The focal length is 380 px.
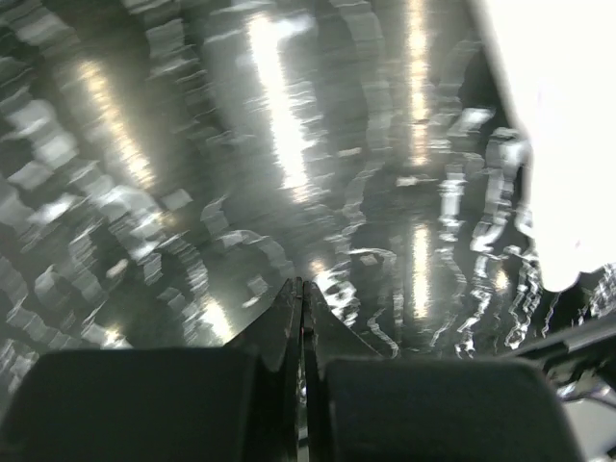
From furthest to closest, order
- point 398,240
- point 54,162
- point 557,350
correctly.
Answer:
point 557,350, point 398,240, point 54,162

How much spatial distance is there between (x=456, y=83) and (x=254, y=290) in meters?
0.184

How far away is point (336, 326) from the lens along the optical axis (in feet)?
0.308

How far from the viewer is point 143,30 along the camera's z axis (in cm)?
16.2

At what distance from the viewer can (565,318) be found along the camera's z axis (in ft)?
1.342

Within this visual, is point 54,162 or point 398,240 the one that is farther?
point 398,240

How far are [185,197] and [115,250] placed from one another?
53 mm

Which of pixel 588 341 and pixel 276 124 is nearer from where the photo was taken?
pixel 276 124

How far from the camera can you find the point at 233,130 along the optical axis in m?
0.197

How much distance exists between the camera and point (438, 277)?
1.019 ft

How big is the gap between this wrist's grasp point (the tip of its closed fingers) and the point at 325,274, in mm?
126

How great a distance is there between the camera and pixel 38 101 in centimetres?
16.7

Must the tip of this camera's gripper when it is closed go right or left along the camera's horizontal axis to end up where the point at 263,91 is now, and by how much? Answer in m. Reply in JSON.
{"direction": "left", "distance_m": 0.022}

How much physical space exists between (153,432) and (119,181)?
19.2cm

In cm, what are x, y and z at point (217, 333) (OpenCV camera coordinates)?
(-6.9, 7.4, 27.9)

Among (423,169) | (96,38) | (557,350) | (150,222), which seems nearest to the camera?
(96,38)

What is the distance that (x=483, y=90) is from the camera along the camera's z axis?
0.732 ft

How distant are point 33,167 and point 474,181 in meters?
0.263

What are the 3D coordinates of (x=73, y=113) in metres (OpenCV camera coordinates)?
(-0.110, -0.056, 0.173)

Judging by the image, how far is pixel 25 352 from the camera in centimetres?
24.3

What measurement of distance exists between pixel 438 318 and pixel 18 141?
0.329 meters

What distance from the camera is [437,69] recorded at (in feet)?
0.682

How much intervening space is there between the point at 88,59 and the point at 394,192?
0.182m

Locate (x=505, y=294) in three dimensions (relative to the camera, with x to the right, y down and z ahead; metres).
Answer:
(0.185, 0.056, 0.351)

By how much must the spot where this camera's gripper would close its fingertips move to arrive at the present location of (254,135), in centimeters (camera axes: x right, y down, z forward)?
(-2.8, -7.3, 5.2)

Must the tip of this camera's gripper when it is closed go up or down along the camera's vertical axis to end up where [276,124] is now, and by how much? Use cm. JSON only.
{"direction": "up", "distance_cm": 7.8}

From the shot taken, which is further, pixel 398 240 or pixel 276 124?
pixel 398 240
